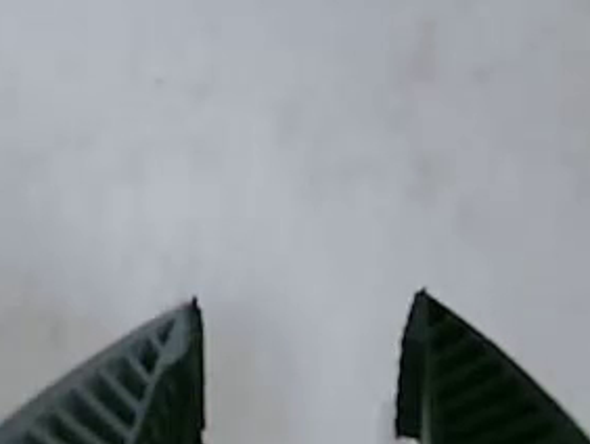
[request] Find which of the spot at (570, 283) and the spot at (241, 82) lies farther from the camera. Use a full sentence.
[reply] Of the pair the spot at (570, 283) and the spot at (241, 82), the one farther out is the spot at (241, 82).
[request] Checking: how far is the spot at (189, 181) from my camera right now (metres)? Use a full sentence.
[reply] The z-distance from the camera to the spot at (189, 181) is 0.210 m.
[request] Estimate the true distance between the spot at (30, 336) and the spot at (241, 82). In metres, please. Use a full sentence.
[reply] The distance from the spot at (30, 336) to the spot at (241, 82) is 0.073 m.
